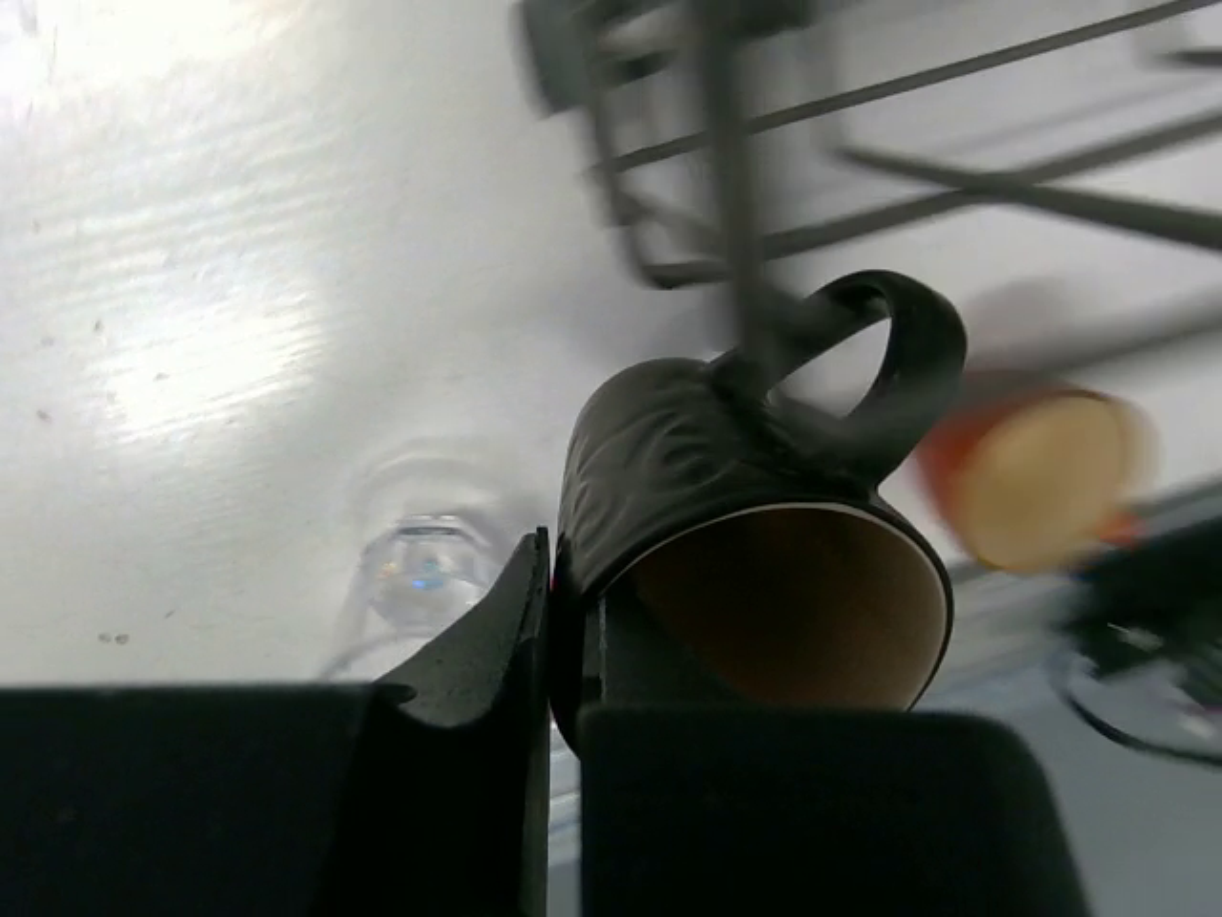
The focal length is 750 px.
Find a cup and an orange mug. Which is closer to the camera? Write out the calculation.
Cup: pixel (718, 497), depth ≈ 10.7 cm
Orange mug: pixel (1028, 472), depth ≈ 22.7 cm
Comparison: 10.7 < 22.7
Closer to the camera: cup
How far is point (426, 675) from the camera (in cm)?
8.1
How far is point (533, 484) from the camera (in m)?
0.258
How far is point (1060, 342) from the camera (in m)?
0.271
